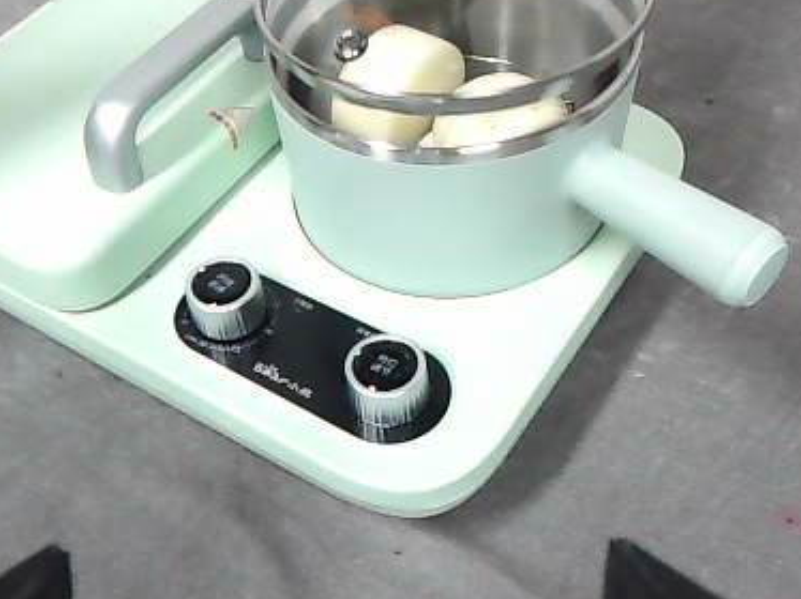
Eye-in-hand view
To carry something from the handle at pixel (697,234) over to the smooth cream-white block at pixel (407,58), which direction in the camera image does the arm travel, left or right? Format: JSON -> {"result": "left"}
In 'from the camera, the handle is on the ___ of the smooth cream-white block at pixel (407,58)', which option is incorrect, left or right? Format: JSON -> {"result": "left"}
